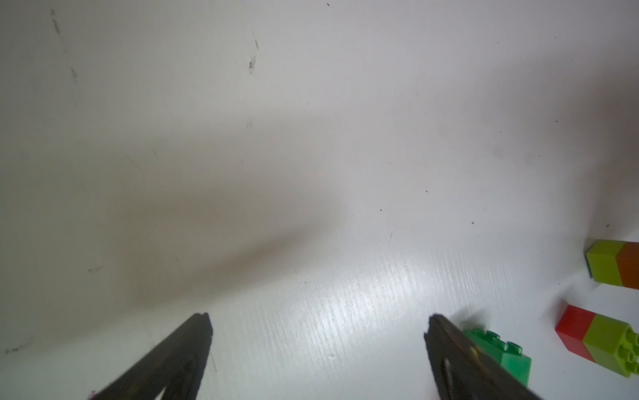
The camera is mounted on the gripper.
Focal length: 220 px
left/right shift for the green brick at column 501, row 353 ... 13 cm to the right
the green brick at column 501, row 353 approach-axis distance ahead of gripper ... 3 cm
